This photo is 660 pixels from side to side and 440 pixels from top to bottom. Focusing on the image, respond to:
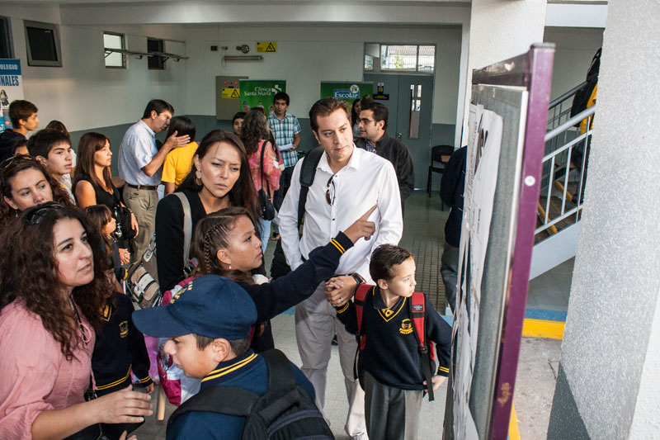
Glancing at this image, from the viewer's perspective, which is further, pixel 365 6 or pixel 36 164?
pixel 365 6

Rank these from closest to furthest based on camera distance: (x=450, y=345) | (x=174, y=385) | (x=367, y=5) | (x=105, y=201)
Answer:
(x=174, y=385) → (x=450, y=345) → (x=105, y=201) → (x=367, y=5)

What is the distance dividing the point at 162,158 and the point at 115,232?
1511 mm

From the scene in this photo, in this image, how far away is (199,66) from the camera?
13.0 metres

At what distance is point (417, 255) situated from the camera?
22.0 ft

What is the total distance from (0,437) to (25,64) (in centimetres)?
852

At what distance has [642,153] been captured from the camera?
3.49 feet

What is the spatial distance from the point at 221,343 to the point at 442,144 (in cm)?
1048

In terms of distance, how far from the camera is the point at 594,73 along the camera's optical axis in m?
5.22

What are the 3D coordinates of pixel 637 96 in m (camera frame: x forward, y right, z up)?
(1.12, 0.69, 0.27)

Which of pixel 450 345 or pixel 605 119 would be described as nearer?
pixel 605 119

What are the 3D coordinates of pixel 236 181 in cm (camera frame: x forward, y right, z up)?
(273, -51, 21)

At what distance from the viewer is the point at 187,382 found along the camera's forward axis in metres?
1.97

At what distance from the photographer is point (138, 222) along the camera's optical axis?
5844 millimetres

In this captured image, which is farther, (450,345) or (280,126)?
(280,126)

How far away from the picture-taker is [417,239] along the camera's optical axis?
7.51 meters

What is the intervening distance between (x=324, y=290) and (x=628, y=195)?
6.10 feet

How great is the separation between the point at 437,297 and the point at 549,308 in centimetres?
109

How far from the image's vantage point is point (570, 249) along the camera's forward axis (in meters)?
4.12

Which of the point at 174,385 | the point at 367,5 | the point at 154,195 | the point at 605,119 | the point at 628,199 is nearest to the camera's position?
the point at 628,199

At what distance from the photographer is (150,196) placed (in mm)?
5879

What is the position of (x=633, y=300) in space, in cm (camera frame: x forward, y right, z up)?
(106, 64, -17)

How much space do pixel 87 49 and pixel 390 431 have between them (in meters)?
9.92
